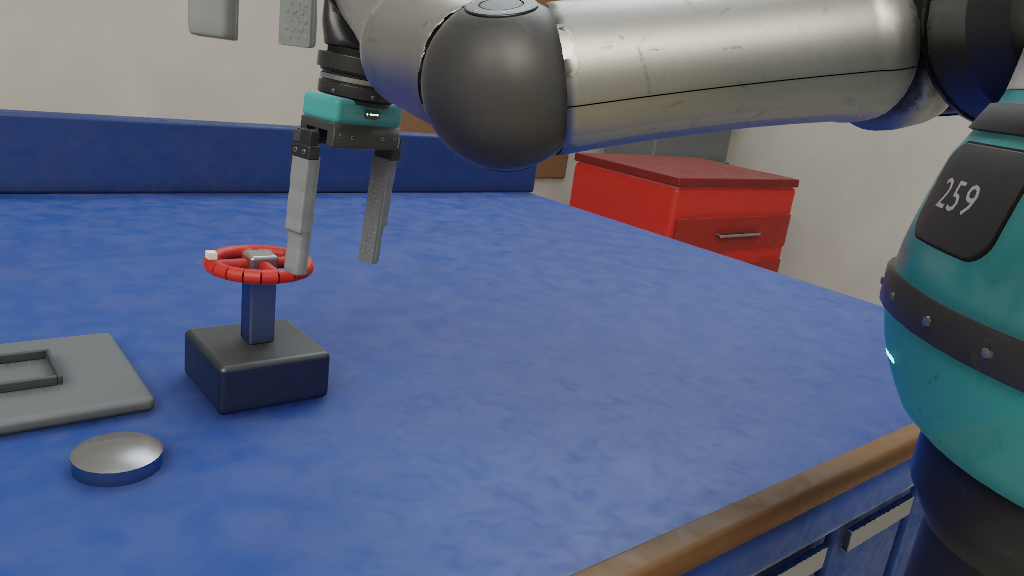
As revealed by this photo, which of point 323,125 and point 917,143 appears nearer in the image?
point 323,125

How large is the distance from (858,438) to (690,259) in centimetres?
80.3

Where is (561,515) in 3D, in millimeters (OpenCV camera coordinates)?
(41, 186, 617)

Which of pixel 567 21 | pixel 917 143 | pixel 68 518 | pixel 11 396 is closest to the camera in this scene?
pixel 567 21

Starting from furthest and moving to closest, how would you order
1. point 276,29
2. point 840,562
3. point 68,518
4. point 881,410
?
1. point 276,29
2. point 840,562
3. point 881,410
4. point 68,518

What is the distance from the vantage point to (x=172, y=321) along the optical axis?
0.907 meters

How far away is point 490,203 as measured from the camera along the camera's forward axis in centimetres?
194.1

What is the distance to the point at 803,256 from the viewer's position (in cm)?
328.0

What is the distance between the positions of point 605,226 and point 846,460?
1164 millimetres

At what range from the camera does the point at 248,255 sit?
72.2 cm

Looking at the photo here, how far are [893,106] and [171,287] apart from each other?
0.908 m

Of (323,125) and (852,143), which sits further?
(852,143)

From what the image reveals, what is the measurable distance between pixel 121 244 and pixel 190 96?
1247mm

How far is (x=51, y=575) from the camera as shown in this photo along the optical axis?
479 millimetres

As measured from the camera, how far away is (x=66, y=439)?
0.631 metres

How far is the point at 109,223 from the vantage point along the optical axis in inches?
50.78

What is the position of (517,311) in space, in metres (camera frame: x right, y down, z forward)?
(0.008, 0.035, 1.116)

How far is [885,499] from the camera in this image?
2.594ft

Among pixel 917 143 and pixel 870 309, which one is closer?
pixel 870 309

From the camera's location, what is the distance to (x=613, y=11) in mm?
383

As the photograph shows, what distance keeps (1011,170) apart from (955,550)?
6.72 inches

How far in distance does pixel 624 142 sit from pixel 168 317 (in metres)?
0.706

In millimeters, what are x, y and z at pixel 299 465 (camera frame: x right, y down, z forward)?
(-180, 150, 639)
